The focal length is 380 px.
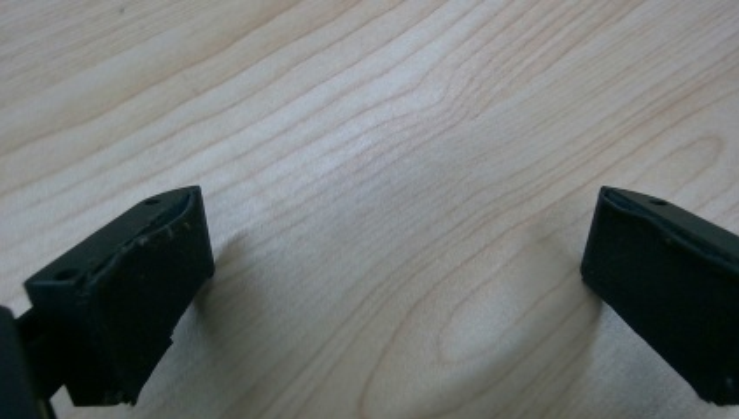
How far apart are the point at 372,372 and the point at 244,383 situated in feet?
0.094

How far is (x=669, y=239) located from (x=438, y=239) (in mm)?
48

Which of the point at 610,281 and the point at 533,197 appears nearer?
the point at 610,281

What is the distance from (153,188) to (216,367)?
5.1 centimetres

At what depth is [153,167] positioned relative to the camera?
0.105 meters

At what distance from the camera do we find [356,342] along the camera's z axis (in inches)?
3.47

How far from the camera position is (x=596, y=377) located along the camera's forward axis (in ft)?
0.281

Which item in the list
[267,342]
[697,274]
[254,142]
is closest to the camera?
[697,274]

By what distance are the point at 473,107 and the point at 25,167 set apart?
0.128m

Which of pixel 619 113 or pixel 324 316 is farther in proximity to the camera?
pixel 619 113

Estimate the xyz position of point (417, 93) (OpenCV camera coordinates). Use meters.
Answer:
(0.015, -0.035, 0.116)

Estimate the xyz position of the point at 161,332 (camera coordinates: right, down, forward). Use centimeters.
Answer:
(-3.7, 2.2, 6.7)

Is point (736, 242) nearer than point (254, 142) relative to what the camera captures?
Yes

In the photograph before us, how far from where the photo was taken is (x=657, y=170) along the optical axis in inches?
4.19

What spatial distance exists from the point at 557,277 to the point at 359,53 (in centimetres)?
8.8

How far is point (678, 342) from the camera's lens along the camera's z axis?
2.55 inches

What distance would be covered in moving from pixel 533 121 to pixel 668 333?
0.066 meters

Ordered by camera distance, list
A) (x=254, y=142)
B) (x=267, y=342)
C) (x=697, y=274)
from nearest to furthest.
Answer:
(x=697, y=274) < (x=267, y=342) < (x=254, y=142)

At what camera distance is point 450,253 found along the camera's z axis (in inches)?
3.81

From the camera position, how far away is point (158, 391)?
0.084m

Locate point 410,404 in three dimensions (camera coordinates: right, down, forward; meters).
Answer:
(0.009, 0.043, 0.083)

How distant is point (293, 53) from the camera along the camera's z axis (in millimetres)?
121

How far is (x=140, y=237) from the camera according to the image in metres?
0.063
